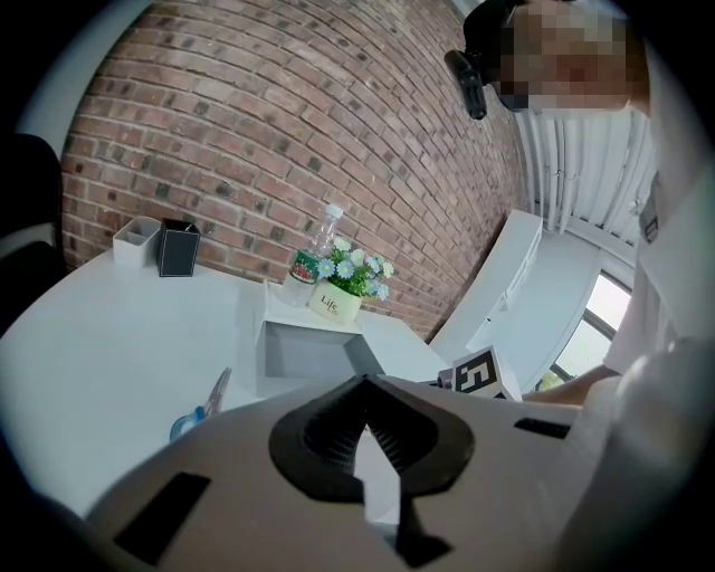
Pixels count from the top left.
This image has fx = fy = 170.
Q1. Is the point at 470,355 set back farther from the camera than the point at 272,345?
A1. No.

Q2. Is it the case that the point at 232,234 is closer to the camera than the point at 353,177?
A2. Yes.

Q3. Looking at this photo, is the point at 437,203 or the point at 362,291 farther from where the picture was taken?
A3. point at 437,203

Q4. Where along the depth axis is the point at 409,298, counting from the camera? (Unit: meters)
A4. 0.958

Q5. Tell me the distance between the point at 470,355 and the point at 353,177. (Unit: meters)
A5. 0.571

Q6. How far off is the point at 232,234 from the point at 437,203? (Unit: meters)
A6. 0.835

